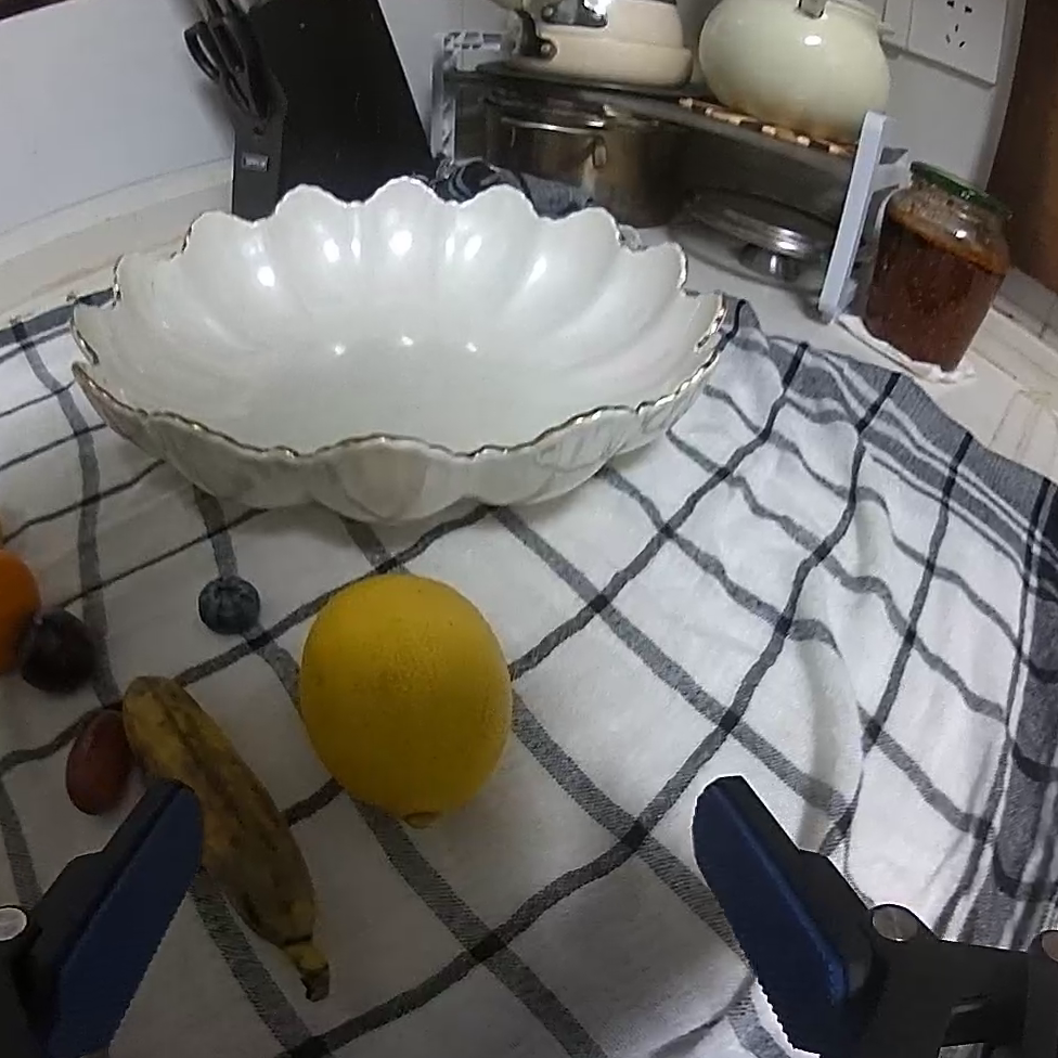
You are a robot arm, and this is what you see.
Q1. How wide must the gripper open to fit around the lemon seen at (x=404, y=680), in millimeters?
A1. Approximately 52 mm.

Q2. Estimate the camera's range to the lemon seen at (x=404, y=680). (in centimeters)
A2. I'd say 15.2 cm.

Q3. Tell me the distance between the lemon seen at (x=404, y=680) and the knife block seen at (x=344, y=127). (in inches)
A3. About 18.4 in, straight-line.

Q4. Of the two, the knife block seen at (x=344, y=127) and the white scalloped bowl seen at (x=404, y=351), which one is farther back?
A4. It's the knife block.

